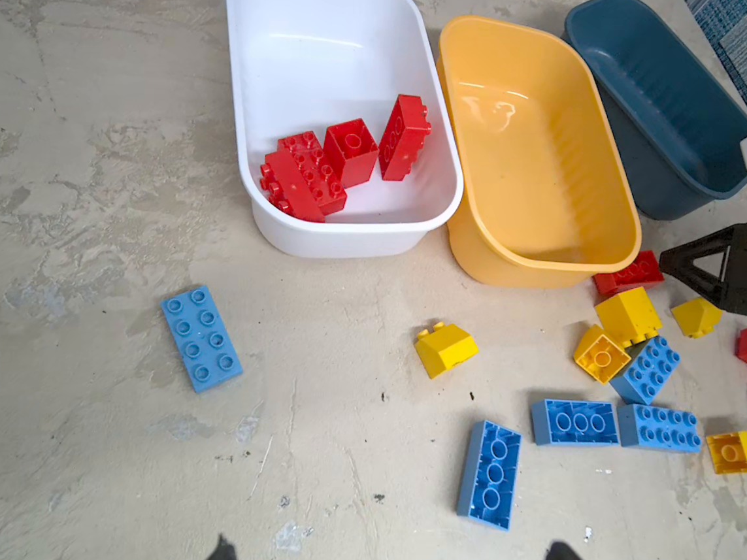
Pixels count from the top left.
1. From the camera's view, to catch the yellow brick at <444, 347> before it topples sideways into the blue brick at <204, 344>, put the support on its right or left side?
left
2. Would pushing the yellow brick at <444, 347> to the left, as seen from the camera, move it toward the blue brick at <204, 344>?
yes
